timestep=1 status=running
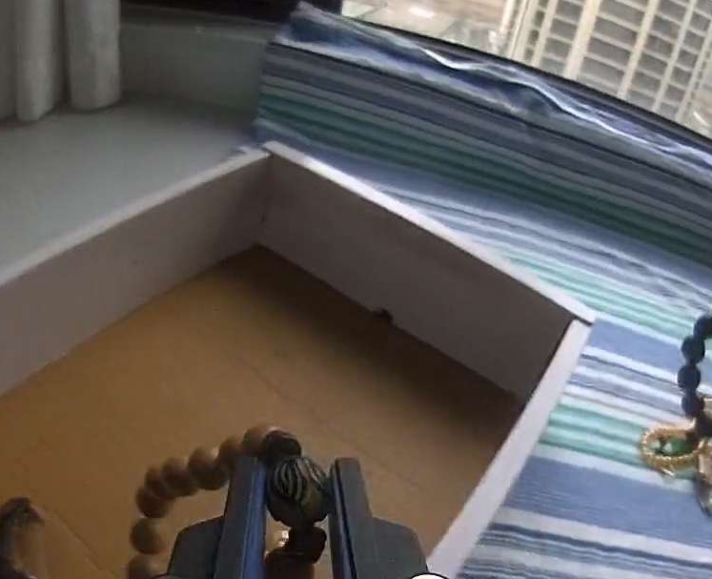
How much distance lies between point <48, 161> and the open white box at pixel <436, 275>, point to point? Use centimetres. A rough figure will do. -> I'd say 47 centimeters.
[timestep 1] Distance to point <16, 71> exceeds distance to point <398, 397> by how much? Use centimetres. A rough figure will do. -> It's 20 centimeters farther away.
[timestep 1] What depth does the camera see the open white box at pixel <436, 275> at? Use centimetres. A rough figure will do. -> Approximately 45 centimeters.
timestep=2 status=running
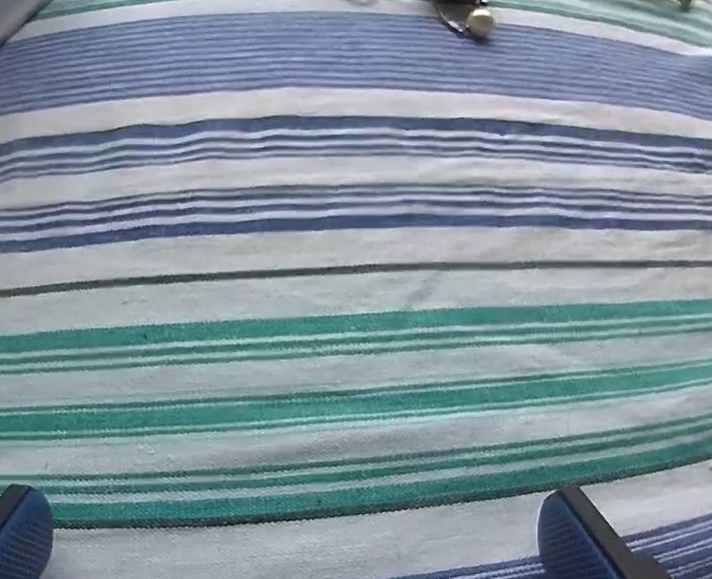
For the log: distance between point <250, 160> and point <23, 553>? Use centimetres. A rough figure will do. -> 12 centimeters
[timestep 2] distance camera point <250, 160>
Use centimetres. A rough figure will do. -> Its depth is about 17 centimeters.
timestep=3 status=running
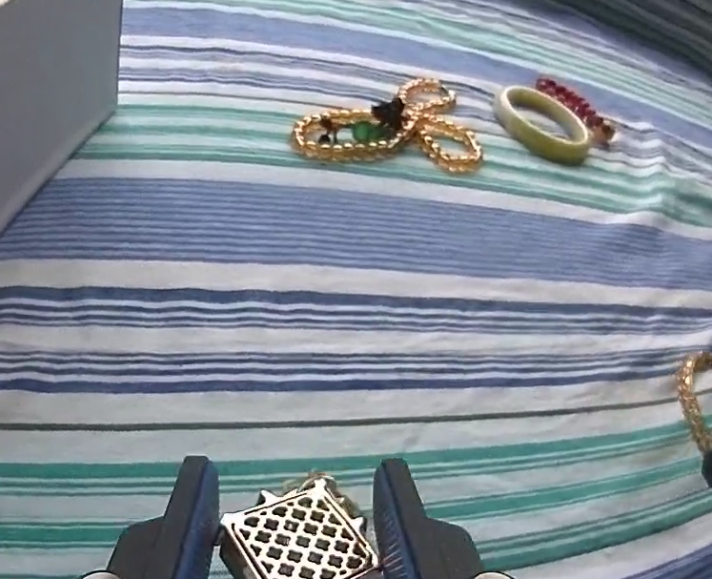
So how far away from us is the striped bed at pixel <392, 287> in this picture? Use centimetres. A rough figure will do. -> 25 centimeters, roughly.
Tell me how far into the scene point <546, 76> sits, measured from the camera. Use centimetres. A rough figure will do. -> 48 centimeters or so.
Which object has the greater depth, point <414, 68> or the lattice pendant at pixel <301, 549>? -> Point <414, 68> is farther.
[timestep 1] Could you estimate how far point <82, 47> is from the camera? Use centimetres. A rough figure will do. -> The depth is 67 centimeters.
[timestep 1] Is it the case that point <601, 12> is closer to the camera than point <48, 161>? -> Nope
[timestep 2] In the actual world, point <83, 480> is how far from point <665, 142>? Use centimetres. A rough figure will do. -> Straight line: 22 centimeters.
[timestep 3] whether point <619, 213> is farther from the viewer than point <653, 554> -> Yep
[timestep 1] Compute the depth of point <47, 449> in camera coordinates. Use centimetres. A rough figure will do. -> Roughly 33 centimeters.
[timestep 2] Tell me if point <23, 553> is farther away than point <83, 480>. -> Nope
